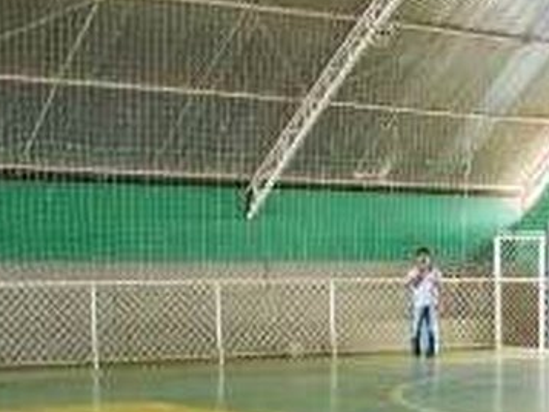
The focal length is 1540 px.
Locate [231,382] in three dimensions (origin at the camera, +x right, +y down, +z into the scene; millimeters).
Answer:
(-714, 2919, 25572)

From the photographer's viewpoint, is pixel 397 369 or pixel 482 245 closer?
pixel 397 369

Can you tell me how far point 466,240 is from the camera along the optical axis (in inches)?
1449

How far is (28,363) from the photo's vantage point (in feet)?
99.9

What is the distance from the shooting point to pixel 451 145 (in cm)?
3534

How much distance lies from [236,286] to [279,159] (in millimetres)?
2838

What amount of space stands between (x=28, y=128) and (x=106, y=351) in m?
4.74

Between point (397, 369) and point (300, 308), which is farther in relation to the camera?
point (300, 308)

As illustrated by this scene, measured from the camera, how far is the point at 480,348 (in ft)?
115

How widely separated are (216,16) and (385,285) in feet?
27.3

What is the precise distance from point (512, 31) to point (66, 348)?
11.4 meters

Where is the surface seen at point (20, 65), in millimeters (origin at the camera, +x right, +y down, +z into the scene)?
(-4570, -2528, 28772)

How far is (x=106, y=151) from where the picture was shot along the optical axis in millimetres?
31189

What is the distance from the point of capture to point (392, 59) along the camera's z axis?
32086 mm

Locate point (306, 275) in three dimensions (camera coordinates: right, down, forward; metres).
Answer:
(0.71, 1.54, 34.00)

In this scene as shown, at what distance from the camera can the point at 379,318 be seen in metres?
34.6

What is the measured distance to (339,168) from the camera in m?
34.2

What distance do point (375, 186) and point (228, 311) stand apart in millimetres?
4859

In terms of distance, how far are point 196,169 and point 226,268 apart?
87.7 inches

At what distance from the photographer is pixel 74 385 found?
25.2 m
